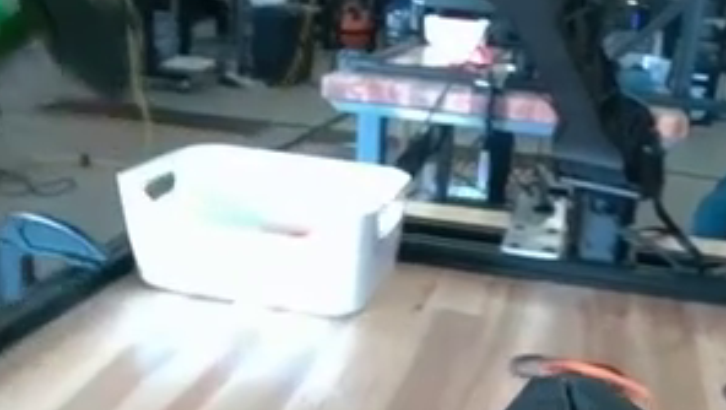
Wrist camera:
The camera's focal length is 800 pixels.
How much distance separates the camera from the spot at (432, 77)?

I'd estimate 1.797m.

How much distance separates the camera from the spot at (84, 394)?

I'd estimate 0.482m.

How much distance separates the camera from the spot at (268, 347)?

I'd estimate 0.544m.

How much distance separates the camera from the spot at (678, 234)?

I'd estimate 0.687m.

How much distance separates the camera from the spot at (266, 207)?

I'd estimate 0.730m.

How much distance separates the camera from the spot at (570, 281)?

I'd estimate 0.666m.

